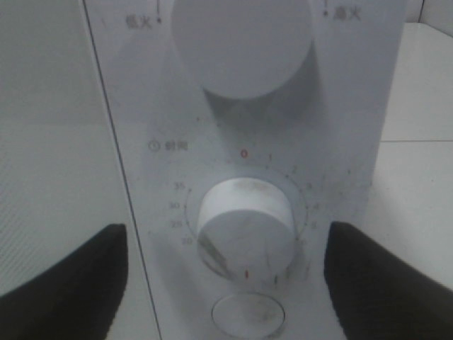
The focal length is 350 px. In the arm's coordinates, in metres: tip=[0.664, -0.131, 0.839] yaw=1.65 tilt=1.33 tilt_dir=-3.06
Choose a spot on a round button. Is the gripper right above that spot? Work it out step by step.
Round button: at (247, 314)
Where the gripper would land: (227, 274)
Error right in the picture ≈ 0.010 m
Error up in the picture ≈ 0.016 m (measured in the arm's xy plane; from this camera angle, the point appears below the landing spot)
Picture right, in the arm's axes = (cos(yaw), sin(yaw)) = (cos(1.65), sin(1.65)) = (-0.079, 0.997)
Picture up, in the arm's axes = (-sin(yaw), cos(yaw)) = (-0.997, -0.079)
Move = error right × picture right + error up × picture up = 0.010 × (-0.079, 0.997) + 0.016 × (-0.997, -0.079) = (-0.017, 0.009) m
Goal = tip + move = (0.664, -0.131) + (-0.017, 0.009) = (0.647, -0.122) m
Length of the move = √((-0.017)² + 0.009²) = 0.019 m
Lined up (within 0.02 m)? 0.019 < 0.02, so yes
